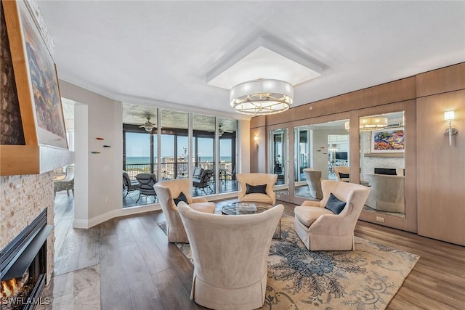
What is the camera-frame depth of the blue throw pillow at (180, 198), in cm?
343.9
